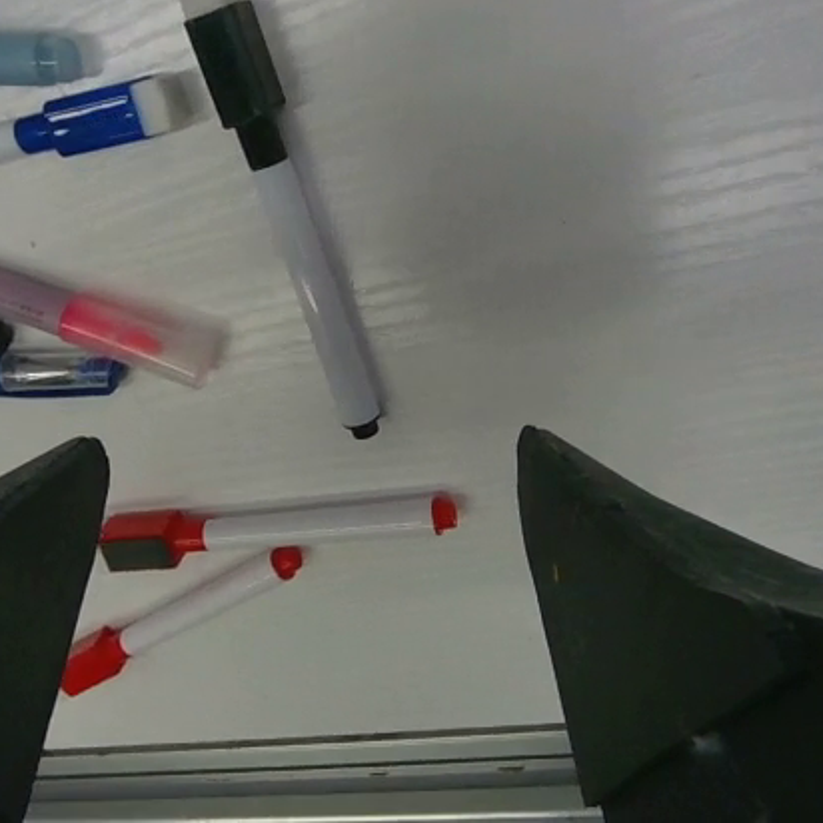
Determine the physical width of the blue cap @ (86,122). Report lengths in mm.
12
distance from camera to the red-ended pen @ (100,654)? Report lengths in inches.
10.0
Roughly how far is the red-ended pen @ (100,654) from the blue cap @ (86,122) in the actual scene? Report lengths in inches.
6.7
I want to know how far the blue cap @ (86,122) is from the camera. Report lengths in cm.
17.4
